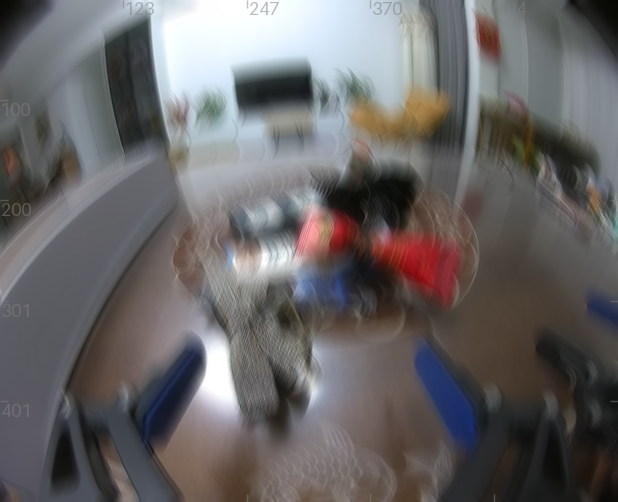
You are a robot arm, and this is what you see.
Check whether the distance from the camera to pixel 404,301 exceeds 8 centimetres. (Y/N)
Y.

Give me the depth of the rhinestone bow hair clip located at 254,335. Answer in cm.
11.7 centimetres.

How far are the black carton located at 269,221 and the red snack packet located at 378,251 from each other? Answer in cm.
10.3 centimetres.

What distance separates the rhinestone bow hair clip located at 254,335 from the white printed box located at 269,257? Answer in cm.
7.9 centimetres.

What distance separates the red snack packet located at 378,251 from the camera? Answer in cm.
16.5 centimetres.

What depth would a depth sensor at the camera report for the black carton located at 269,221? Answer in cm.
22.1 centimetres.

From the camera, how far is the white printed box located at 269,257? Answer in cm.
18.7 centimetres.

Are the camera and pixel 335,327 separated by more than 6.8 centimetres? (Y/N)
Y.

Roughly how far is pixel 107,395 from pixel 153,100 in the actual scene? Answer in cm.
323.2 centimetres.

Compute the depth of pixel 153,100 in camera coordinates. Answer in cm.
212.1 centimetres.

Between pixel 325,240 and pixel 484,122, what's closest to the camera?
Pixel 325,240.

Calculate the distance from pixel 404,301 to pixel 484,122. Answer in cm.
250.2 centimetres.

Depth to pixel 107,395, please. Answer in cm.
11.9 centimetres.

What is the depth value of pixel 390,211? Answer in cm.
21.9 centimetres.

